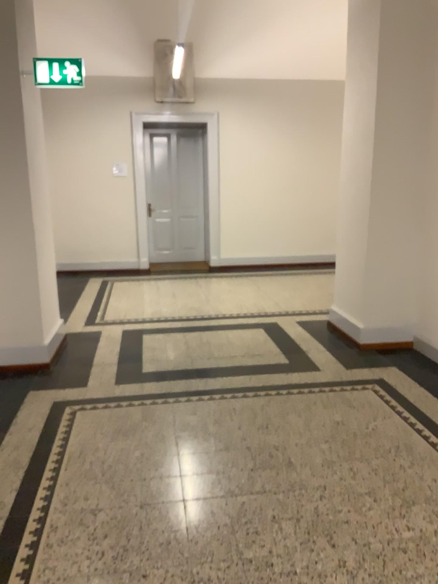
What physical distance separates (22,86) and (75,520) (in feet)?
9.66

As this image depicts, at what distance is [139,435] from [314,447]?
102 centimetres

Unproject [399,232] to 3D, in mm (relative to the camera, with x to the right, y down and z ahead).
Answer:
(1538, -449, 4164)

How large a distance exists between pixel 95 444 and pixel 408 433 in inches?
71.8

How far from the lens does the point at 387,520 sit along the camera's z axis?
218 cm

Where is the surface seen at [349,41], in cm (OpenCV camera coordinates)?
(117, -218, 437)

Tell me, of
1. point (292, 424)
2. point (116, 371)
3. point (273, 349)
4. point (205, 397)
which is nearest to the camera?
point (292, 424)

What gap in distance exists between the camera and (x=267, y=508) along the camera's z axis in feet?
7.39

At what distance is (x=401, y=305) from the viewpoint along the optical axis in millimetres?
4309

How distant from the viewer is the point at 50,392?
11.4 ft

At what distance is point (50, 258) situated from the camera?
417 centimetres

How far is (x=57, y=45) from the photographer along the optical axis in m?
4.40

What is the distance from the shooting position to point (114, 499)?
232 cm

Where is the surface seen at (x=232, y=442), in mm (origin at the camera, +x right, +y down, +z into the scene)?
(84, 901, 2814)

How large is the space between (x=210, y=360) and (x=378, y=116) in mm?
2394

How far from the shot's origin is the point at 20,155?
3.63 m

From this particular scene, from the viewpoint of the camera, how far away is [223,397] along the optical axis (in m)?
3.41

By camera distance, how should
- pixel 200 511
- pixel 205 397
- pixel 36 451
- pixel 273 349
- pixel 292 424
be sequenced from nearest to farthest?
pixel 200 511 → pixel 36 451 → pixel 292 424 → pixel 205 397 → pixel 273 349

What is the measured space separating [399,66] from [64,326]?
364 centimetres

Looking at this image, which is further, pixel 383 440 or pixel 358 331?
pixel 358 331

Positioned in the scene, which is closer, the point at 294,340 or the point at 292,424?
the point at 292,424

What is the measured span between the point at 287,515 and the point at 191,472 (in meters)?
0.56
